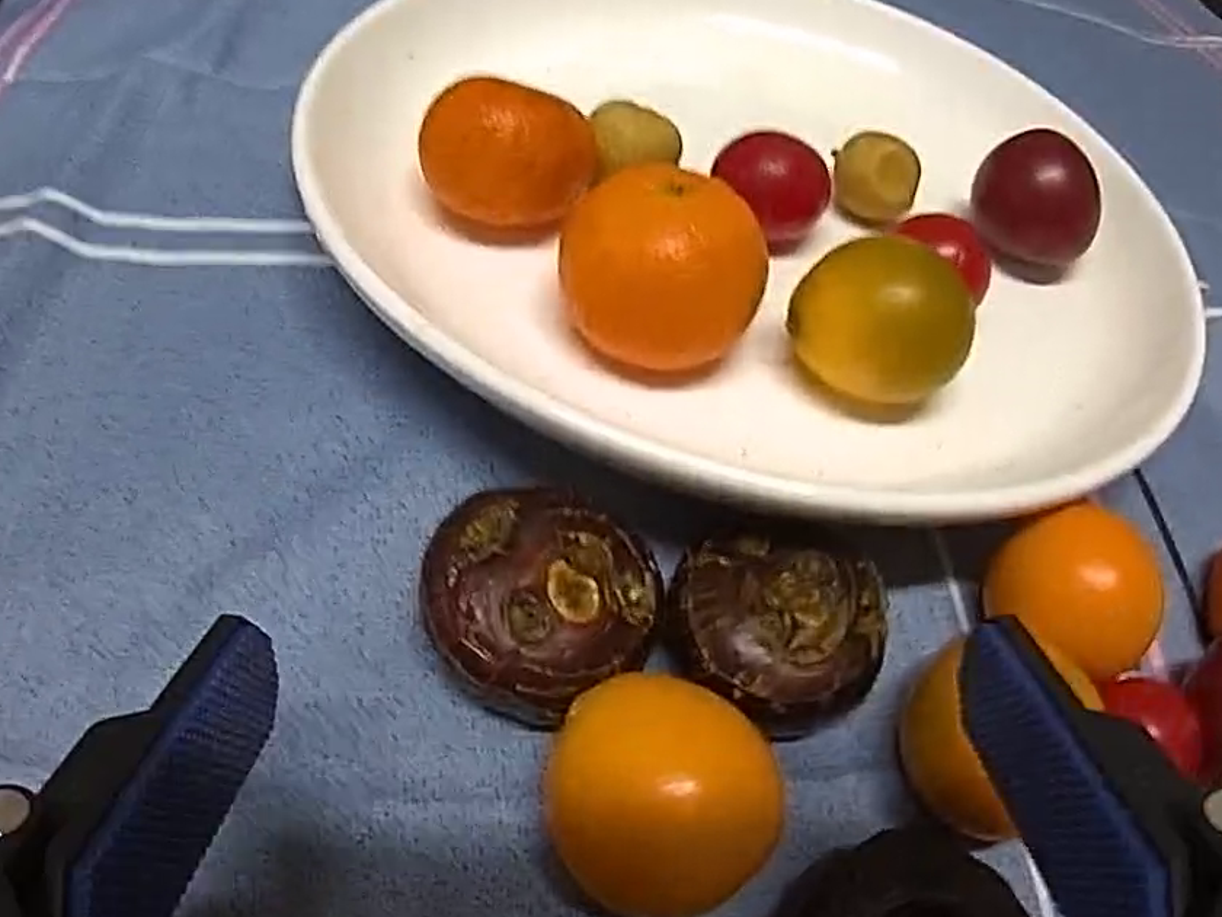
Question: Which image direction, right or left, takes a centred tool toward the red tomato seen at 979,258?
Answer: Right

Question: Relative to the green-yellow fruit seen at 883,316, is steering to the right a move toward or away from it?
Answer: Toward

